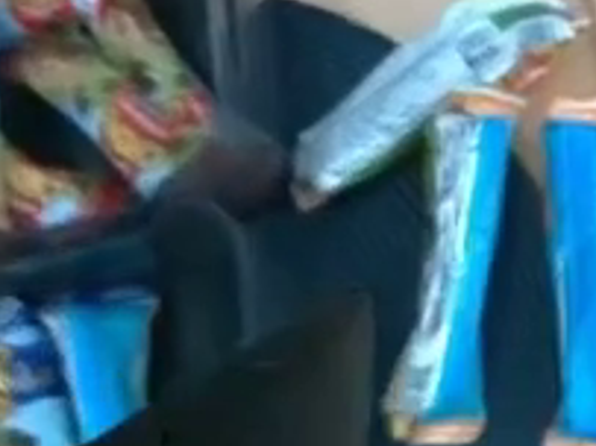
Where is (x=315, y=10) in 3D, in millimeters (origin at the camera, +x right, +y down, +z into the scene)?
(8, -89, 406)

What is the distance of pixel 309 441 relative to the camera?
0.08 metres

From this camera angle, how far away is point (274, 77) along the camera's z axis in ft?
1.31

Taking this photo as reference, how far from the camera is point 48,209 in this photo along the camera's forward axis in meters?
0.39

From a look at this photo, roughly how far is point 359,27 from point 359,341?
31.2 centimetres

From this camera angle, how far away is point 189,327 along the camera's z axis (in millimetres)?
388

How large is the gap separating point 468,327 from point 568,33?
11.5 cm

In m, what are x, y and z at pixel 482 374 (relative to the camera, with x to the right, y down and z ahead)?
(0.067, 0.055, 0.345)

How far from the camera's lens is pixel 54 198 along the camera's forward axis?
395 mm

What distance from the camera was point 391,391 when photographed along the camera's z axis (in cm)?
33.6

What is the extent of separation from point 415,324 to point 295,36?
5.20 inches

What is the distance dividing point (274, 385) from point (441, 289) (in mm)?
257

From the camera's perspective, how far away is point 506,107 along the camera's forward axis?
35.0 centimetres

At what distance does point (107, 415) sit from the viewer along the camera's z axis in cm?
36.1

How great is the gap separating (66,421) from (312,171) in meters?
0.12

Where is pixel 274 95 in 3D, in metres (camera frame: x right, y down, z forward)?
(-0.008, -0.052, 0.398)

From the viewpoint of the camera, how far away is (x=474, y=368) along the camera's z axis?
0.33 metres

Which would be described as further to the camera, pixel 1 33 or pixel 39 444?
pixel 1 33

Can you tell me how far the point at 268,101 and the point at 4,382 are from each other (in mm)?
142
